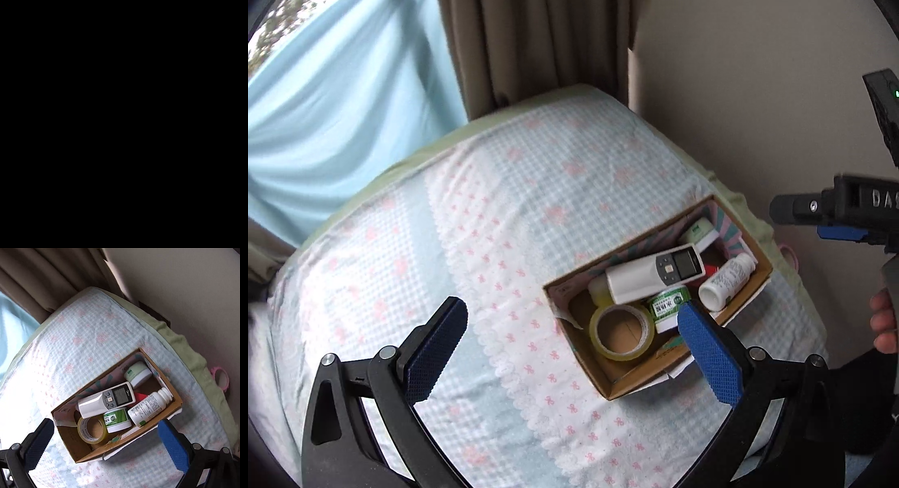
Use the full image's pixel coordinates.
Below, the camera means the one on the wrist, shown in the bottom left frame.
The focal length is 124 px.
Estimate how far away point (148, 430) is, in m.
0.24
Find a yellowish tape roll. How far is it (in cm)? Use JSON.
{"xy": [91, 431], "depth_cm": 38.8}
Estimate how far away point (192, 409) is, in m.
0.28
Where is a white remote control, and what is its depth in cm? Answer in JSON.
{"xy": [107, 401], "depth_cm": 32.1}
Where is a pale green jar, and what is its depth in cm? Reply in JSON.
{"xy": [138, 373], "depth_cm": 29.9}
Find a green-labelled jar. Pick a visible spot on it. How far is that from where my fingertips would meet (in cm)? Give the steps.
Where the fingertips would meet: at (106, 418), depth ≈ 12.9 cm
Green-labelled jar: at (117, 420), depth ≈ 30.0 cm
Forward = object depth − fingertip depth = 30.0 − 12.9 = 17.1 cm
Right of the fingertips ≈ 2.9 cm
Down from the fingertips ≈ 5.4 cm
Total distance = √(forward² + right² + down²) = √(17.1² + 2.9² + 5.4²) = 18.2 cm
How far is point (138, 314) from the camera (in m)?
0.41
